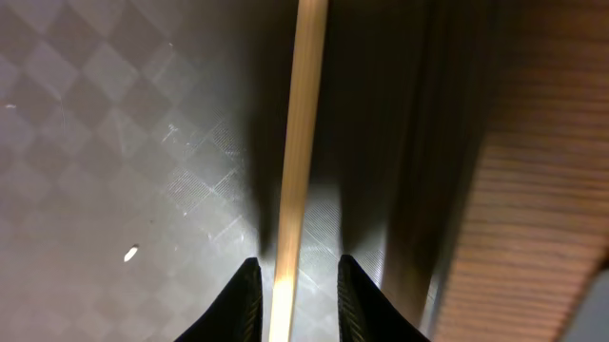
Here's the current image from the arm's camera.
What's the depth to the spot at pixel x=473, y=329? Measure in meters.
0.115m

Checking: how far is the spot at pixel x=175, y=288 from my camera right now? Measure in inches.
4.4in

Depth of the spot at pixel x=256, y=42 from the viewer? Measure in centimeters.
8.1cm

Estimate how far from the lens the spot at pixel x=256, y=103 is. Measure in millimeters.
87mm

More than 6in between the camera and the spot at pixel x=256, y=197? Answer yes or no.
No

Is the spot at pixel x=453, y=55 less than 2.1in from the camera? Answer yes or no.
No

